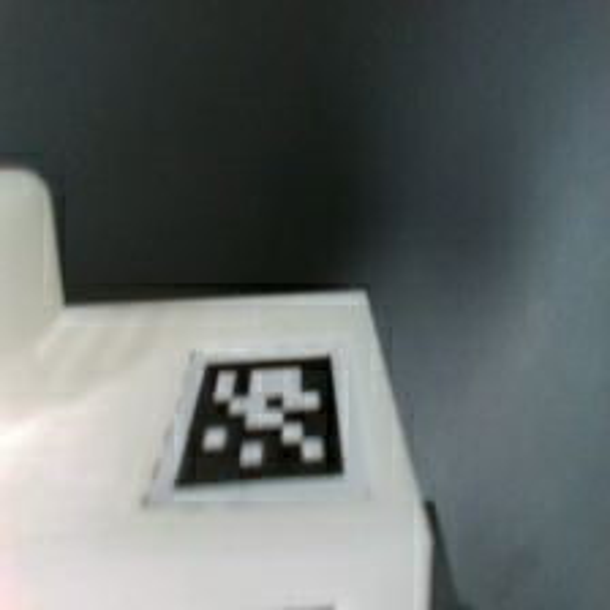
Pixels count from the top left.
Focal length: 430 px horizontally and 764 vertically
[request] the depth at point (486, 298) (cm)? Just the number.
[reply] 10.3
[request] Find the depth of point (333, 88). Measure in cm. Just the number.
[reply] 9.4
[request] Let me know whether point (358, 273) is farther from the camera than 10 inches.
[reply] No
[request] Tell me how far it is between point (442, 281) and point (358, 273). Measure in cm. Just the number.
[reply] 2.0
